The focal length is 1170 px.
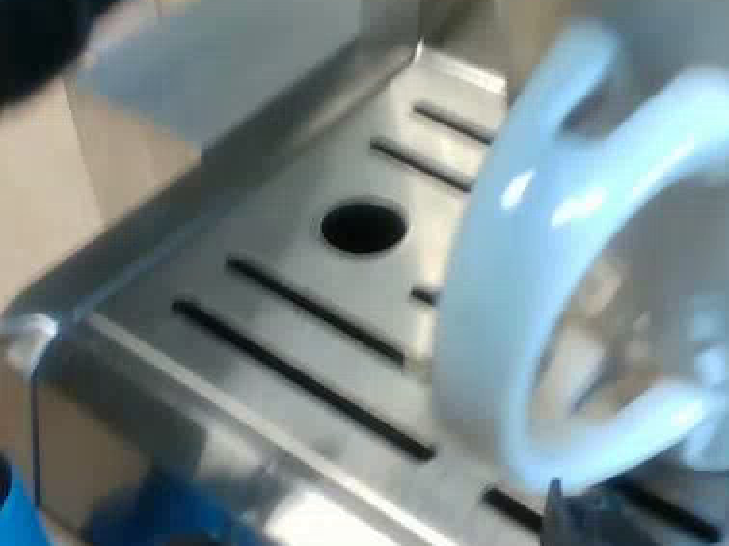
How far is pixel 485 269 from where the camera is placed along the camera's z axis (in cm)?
13.1

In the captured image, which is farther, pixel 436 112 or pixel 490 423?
pixel 436 112

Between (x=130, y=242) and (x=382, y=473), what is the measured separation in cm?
8.5

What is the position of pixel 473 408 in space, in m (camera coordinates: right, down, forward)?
(0.013, 0.016, 0.139)

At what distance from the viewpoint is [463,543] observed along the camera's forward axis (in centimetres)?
20.0

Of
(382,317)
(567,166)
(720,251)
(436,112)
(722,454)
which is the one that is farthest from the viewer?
(436,112)

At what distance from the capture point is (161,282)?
0.25m

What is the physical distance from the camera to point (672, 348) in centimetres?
17.5

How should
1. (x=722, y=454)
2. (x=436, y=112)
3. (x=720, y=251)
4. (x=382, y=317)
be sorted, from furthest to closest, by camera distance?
1. (x=436, y=112)
2. (x=382, y=317)
3. (x=722, y=454)
4. (x=720, y=251)

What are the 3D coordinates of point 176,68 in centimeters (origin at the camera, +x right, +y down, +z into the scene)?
(-5.0, -5.4, 32.1)

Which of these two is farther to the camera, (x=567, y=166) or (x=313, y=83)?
(x=313, y=83)

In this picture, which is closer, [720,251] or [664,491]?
[720,251]

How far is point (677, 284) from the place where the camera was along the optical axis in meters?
0.16

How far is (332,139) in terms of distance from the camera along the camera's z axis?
0.29m

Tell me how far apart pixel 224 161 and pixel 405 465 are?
0.335ft

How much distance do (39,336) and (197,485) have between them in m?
0.05

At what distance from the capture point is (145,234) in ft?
0.86

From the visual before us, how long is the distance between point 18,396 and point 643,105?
14.7cm

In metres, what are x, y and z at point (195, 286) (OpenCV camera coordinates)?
(-0.035, 0.003, 0.248)

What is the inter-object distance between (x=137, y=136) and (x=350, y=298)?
0.09 meters

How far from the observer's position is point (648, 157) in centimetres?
12.9

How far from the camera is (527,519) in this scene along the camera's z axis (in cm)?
20.3
